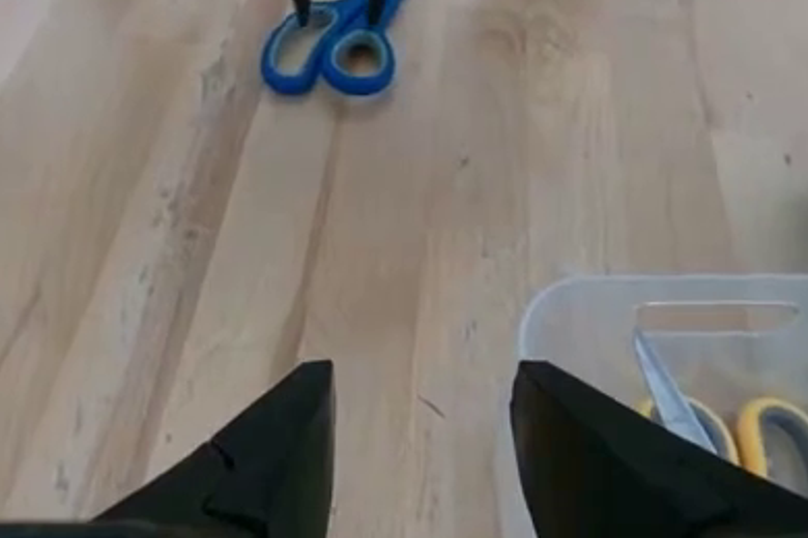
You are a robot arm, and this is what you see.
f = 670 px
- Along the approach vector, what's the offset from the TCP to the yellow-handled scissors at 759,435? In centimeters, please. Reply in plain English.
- The fingertips would draw even with the yellow-handled scissors at 759,435 after a forward move of 10.7 centimeters.
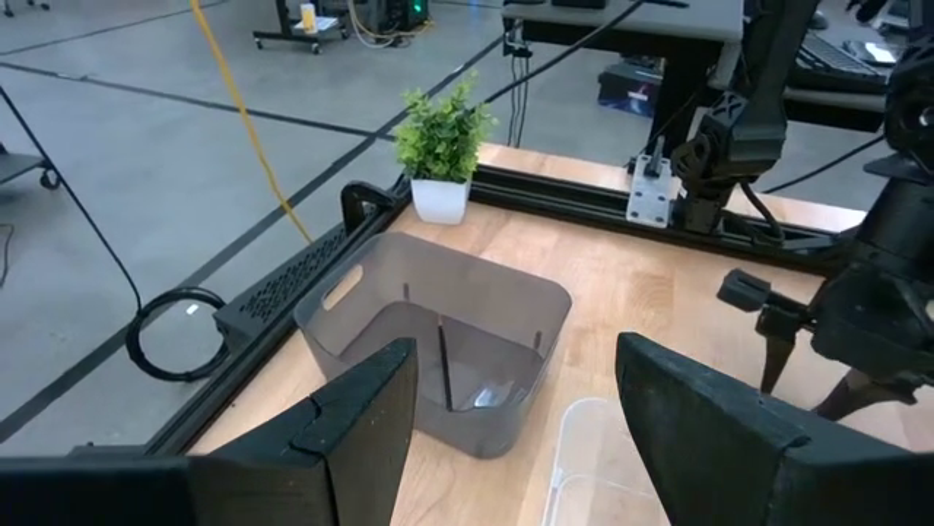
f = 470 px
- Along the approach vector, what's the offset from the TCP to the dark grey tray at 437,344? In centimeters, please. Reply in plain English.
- The fingertips would draw even with the dark grey tray at 437,344 after a forward move of 30.4 centimeters.
